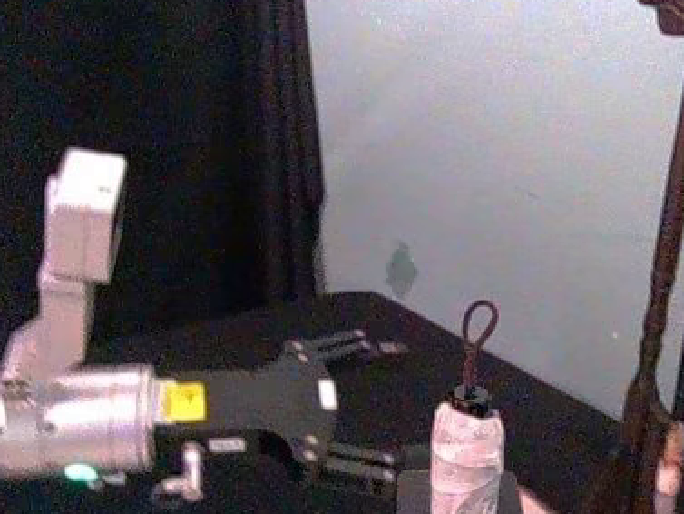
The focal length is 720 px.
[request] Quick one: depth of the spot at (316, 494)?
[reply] 21.2 inches.
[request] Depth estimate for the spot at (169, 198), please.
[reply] 38.5 inches.
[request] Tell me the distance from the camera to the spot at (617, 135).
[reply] 22.4 inches.
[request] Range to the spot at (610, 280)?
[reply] 23.7 inches.
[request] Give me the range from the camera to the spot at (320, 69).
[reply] 38.7 inches.
